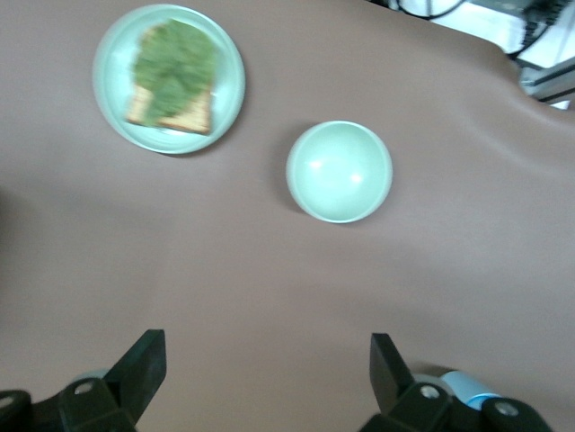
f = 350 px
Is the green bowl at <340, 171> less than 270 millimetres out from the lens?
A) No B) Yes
A)
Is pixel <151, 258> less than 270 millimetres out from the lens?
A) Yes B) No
B)
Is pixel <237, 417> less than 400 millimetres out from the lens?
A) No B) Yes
A)
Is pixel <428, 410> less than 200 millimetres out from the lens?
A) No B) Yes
B)
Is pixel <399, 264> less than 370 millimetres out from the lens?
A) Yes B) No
B)
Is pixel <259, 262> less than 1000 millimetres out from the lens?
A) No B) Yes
B)
